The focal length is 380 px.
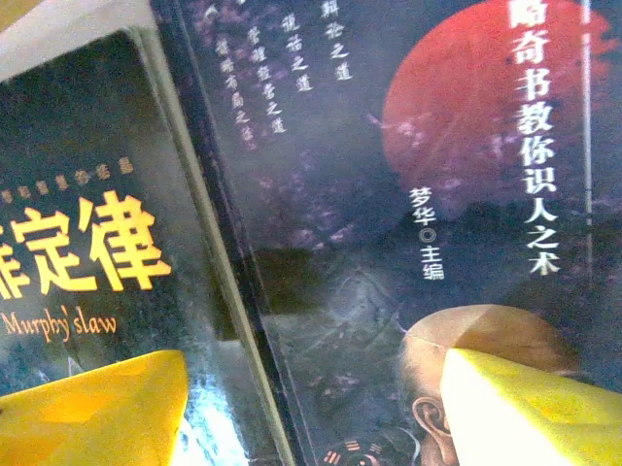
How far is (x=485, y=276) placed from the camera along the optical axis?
0.078m

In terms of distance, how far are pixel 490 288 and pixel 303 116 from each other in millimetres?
52

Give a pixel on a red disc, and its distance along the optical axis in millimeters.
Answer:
(437, 194), 75 millimeters

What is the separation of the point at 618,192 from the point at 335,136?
51 millimetres

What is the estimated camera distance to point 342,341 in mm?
94

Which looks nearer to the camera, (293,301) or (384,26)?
(384,26)

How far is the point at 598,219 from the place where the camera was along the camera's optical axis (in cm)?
6.8

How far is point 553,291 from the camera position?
0.075m

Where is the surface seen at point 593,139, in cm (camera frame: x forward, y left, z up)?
(6.4, -4.8, 1.6)

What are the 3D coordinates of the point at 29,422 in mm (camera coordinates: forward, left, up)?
(61, 45, -30)

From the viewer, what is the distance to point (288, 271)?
0.092 metres

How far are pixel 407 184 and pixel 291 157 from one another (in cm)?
2.5

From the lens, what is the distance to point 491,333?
8.2 cm

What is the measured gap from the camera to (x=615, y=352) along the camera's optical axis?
0.075 metres

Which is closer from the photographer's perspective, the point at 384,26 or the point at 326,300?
the point at 384,26

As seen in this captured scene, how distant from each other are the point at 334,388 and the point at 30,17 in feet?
0.415

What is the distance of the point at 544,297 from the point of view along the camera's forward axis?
7.6 cm
